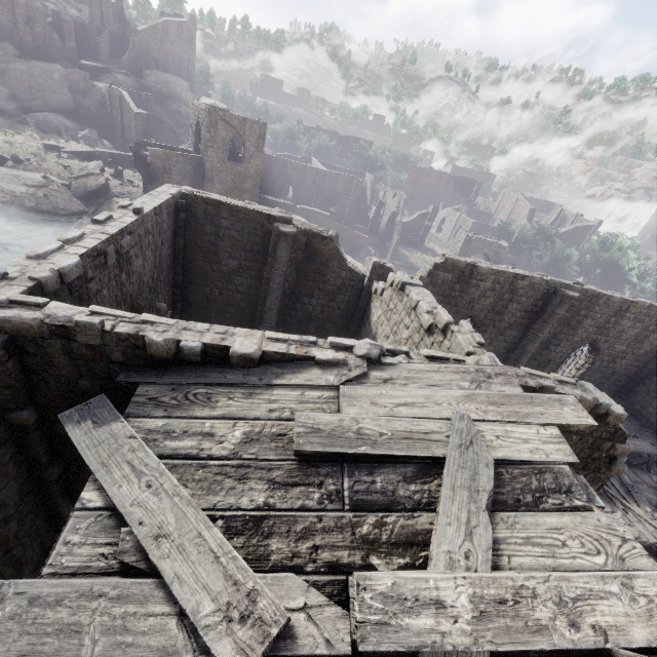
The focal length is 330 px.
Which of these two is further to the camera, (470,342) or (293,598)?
(470,342)

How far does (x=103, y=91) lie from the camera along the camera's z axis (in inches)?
1923

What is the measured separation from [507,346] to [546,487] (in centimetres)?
1614

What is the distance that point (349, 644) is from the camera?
323cm

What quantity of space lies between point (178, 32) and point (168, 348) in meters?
78.9

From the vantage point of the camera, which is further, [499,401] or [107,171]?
[107,171]

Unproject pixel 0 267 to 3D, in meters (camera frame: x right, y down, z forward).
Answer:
(-22.04, -4.11, 22.08)

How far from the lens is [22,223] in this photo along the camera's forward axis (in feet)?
90.7

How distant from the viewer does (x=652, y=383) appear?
68.0ft

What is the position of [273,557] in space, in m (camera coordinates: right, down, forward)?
(-0.66, 2.74, 3.92)

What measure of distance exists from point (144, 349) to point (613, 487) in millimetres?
20295

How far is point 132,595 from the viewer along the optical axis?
3.50 m

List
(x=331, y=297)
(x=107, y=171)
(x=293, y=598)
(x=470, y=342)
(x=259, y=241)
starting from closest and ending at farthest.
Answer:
(x=293, y=598), (x=470, y=342), (x=259, y=241), (x=331, y=297), (x=107, y=171)

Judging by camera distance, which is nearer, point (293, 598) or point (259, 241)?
point (293, 598)

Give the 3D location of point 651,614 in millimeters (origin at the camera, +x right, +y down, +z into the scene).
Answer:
(3643, 3226, 3707)

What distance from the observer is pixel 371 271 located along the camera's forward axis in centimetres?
1559

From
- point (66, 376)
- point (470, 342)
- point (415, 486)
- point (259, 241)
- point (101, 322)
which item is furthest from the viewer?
point (259, 241)

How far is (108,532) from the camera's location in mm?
4012

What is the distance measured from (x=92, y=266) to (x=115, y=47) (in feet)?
248

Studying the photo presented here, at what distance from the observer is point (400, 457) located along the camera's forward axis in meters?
4.93

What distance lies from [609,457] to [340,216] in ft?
162

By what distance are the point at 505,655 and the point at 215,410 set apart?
469cm

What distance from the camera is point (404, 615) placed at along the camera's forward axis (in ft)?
11.3
